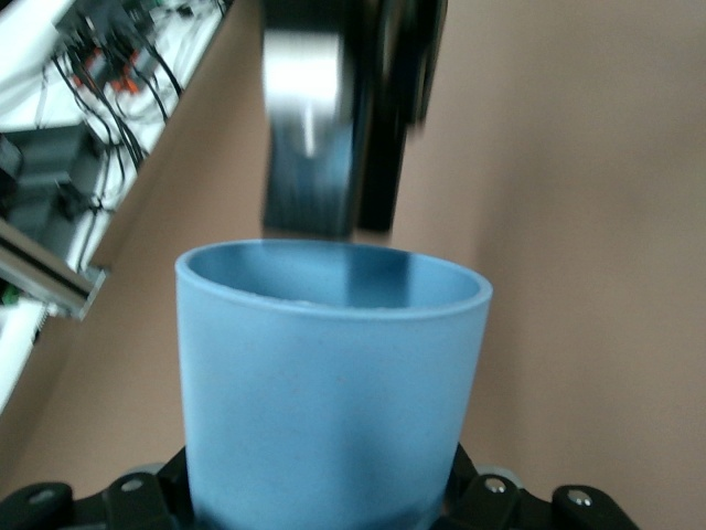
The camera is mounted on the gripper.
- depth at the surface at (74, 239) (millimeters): 609
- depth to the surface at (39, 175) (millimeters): 608
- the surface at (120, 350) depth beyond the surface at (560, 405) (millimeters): 71
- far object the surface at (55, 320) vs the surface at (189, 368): surface at (55, 320)
